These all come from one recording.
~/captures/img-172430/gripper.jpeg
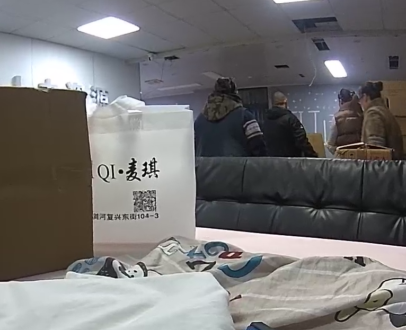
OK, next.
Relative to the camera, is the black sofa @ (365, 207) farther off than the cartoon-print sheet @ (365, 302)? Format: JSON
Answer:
{"value": true}
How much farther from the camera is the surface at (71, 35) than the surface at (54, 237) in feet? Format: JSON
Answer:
{"value_ft": 13.8}
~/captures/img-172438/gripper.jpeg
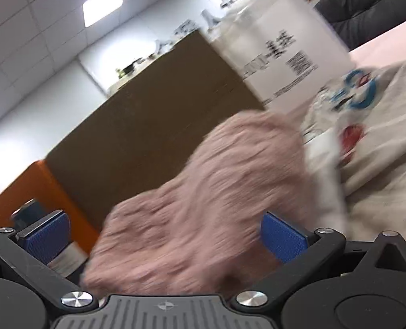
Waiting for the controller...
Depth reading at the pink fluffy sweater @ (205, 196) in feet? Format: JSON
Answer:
{"value_ft": 0.7}
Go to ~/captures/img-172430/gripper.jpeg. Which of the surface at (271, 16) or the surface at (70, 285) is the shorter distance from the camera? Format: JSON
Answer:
{"value": "surface at (70, 285)"}
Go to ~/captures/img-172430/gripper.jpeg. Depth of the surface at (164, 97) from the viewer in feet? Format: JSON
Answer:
{"value_ft": 19.7}
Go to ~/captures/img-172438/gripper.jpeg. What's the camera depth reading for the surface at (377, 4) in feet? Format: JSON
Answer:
{"value_ft": 4.1}
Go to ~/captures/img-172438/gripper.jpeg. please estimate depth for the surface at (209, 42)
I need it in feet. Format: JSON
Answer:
{"value_ft": 1.8}
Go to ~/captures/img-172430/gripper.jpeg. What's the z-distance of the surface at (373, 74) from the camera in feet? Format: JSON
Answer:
{"value_ft": 18.7}
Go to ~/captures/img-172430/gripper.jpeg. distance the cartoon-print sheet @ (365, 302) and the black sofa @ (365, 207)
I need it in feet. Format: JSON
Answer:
{"value_ft": 4.2}
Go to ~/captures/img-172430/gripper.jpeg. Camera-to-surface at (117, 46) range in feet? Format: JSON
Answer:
{"value_ft": 17.8}
